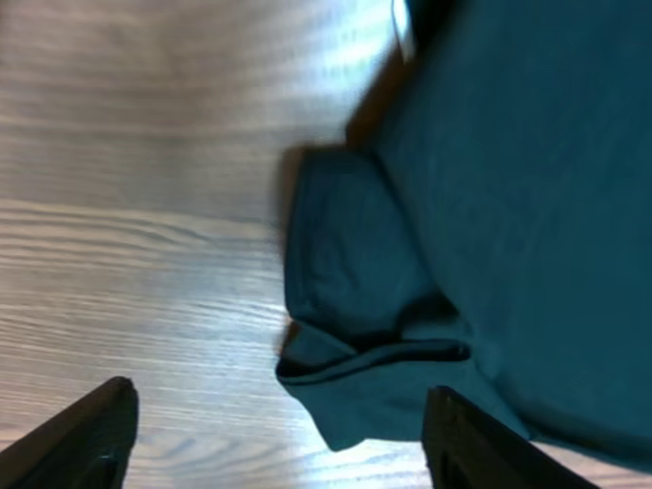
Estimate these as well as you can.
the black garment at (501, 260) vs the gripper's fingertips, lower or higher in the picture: Higher.
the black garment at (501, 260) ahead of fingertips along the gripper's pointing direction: 14 cm.
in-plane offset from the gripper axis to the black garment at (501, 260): Right by 12 cm; down by 4 cm.
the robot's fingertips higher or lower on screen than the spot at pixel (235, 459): Higher.
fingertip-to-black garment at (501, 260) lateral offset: Right by 12 cm.
